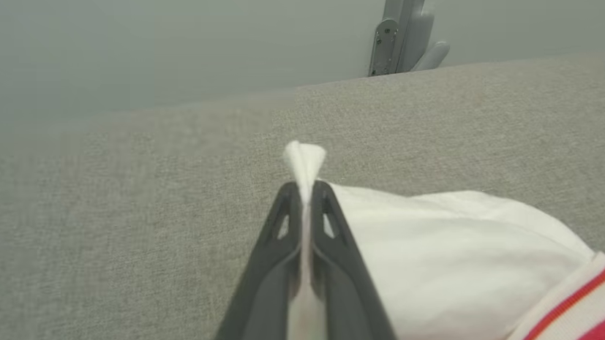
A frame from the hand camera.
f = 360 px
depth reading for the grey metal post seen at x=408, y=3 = 55 centimetres.
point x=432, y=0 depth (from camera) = 56 centimetres.
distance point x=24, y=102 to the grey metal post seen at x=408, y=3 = 60 centimetres.
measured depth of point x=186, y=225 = 18 centimetres.
